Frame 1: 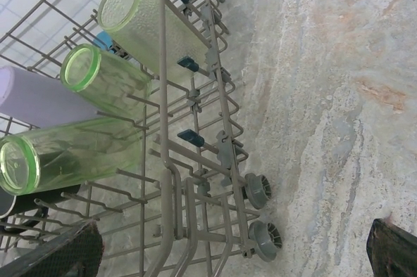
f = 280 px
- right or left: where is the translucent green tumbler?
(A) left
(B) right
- (A)
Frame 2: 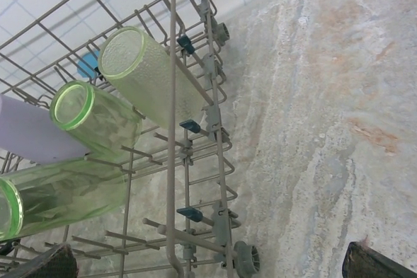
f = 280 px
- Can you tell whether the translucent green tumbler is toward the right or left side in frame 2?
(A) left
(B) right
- (A)
